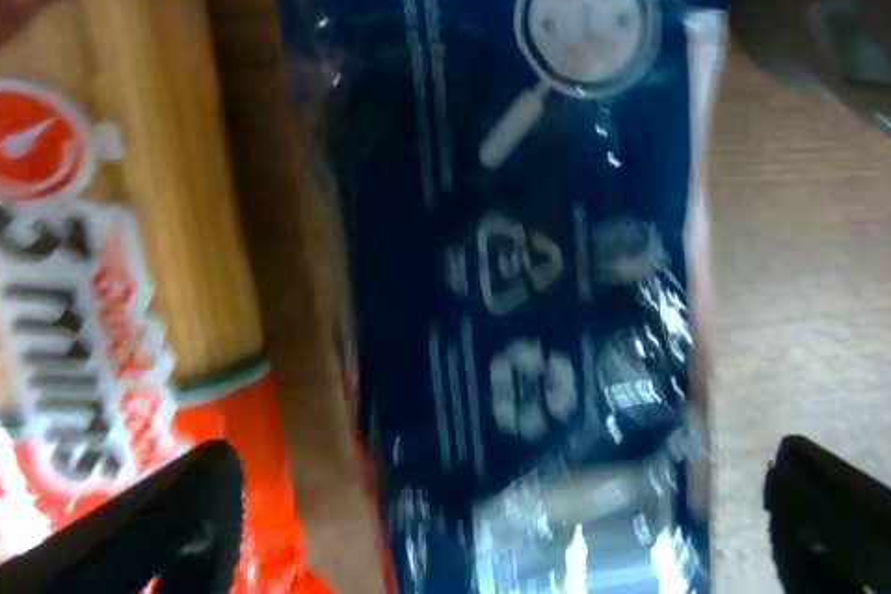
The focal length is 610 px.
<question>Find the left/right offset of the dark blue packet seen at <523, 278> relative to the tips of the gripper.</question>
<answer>Right 1 mm</answer>
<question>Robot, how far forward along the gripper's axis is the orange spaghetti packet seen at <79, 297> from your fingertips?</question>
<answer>20 mm</answer>
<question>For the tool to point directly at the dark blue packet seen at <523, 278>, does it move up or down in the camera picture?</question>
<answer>Up</answer>
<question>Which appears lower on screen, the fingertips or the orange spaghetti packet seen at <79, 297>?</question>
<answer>The fingertips</answer>
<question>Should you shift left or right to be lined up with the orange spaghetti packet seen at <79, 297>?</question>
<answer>Left</answer>
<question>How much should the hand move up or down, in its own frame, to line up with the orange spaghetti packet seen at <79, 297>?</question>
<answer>Up 20 mm</answer>
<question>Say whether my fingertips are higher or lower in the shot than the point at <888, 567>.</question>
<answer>Higher</answer>
